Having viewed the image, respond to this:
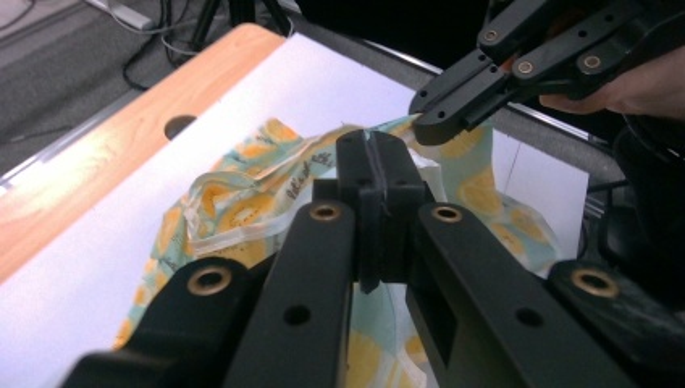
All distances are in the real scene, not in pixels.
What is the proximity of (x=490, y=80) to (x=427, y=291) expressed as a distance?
109 mm

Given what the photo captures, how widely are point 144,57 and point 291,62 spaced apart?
1.137m

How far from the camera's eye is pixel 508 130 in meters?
1.455

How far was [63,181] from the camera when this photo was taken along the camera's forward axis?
0.392m

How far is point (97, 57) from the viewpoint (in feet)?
4.347

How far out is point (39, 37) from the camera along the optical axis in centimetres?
132.4

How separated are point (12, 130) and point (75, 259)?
1.147 metres

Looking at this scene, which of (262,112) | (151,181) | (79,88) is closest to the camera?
(151,181)

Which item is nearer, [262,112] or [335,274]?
[335,274]

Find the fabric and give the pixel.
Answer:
[235,204]

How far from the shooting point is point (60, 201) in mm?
379

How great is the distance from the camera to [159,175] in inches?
15.38

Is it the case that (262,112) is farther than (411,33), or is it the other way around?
(411,33)

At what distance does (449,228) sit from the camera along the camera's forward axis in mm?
76

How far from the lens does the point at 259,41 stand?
22.82 inches

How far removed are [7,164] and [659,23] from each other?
1446 mm

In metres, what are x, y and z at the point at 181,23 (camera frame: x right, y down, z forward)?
(-0.677, -0.719, 1.466)

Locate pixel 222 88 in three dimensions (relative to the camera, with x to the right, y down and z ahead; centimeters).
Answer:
(-17.5, -15.4, 50.9)
